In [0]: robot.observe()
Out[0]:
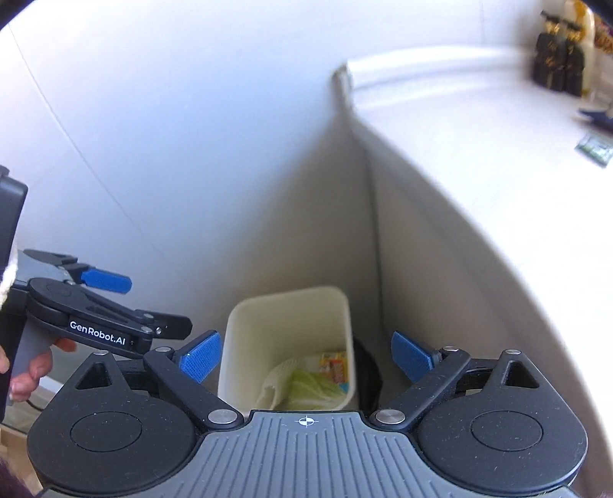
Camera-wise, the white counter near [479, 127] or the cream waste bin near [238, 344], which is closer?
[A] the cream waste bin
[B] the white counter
B
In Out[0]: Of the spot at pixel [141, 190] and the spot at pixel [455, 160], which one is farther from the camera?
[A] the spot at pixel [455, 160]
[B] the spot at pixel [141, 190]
B
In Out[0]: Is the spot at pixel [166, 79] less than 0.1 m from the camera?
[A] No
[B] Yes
A
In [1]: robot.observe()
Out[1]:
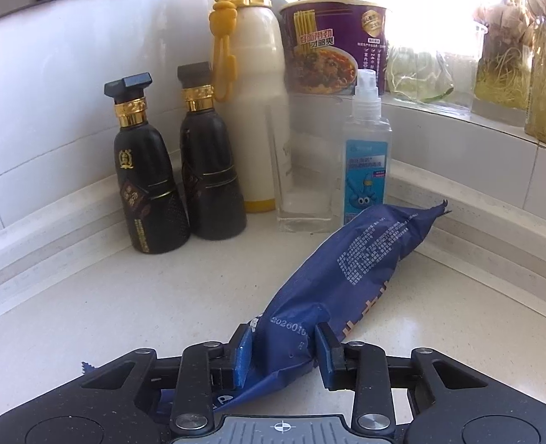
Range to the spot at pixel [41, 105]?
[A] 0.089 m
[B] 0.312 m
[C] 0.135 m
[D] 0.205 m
D
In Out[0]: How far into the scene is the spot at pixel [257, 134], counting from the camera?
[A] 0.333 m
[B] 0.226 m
A
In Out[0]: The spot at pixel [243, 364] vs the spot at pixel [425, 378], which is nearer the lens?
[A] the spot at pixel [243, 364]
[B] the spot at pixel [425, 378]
B
